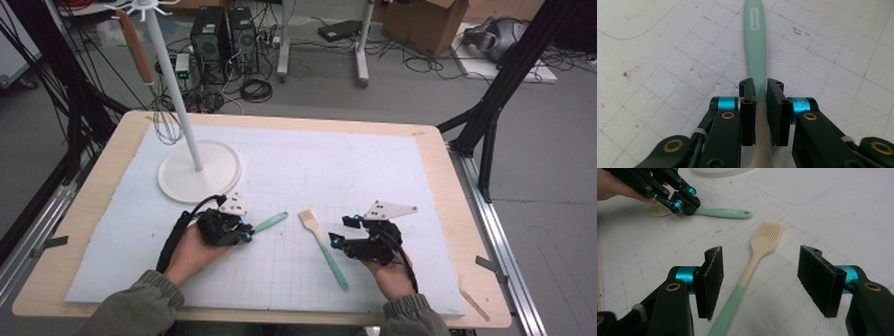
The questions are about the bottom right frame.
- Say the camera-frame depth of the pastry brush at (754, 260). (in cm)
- 17.1 centimeters
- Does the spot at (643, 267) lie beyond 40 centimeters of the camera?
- No
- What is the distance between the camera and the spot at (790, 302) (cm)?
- 14.1 centimeters
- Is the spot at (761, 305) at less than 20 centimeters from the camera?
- Yes
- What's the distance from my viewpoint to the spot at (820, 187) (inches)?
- 9.7 inches
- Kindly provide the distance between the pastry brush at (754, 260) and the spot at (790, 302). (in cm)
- 5.7 centimeters
